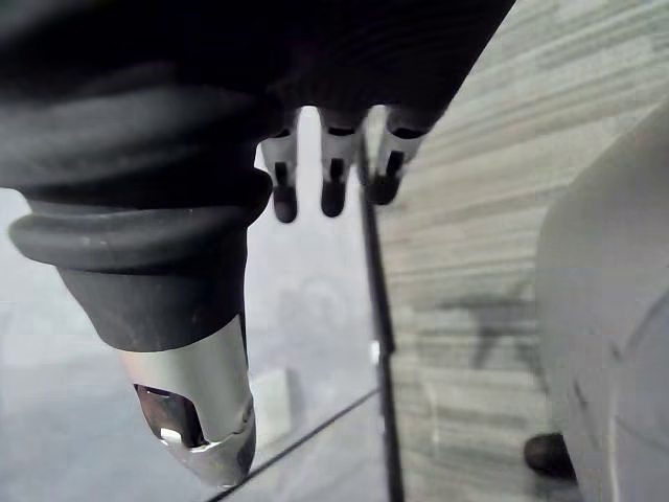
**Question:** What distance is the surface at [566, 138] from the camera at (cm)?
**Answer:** 50.7 cm

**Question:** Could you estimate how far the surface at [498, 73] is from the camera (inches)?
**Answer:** 22.5 in

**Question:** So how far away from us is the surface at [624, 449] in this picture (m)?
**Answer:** 0.167 m

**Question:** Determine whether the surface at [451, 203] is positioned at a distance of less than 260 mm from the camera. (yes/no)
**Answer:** no

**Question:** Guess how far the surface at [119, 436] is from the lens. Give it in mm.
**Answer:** 291 mm

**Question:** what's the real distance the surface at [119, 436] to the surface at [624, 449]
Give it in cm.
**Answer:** 37.9 cm

